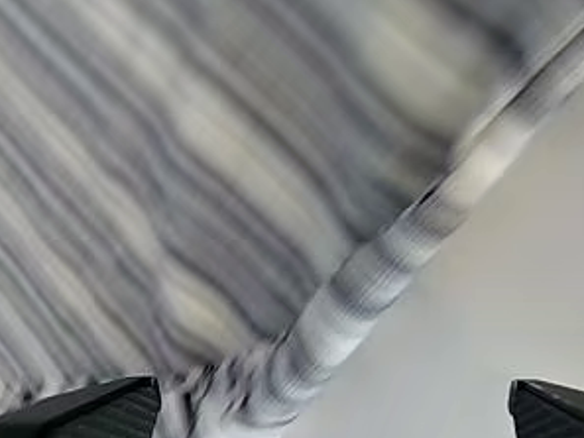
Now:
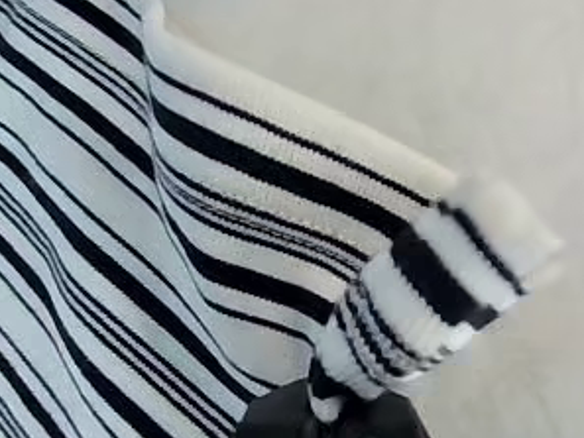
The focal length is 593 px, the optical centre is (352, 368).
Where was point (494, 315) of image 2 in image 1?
moved
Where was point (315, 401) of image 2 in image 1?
moved
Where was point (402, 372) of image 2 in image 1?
moved
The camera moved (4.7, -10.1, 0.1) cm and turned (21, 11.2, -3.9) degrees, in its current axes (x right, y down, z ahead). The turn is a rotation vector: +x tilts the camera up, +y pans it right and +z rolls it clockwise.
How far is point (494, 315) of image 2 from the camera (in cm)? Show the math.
In image 1: it moved, so can't triangulate
Depth by eye ≈ 7.3 cm
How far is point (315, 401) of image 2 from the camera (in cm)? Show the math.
In image 1: it moved, so can't triangulate
Depth by eye ≈ 8.1 cm
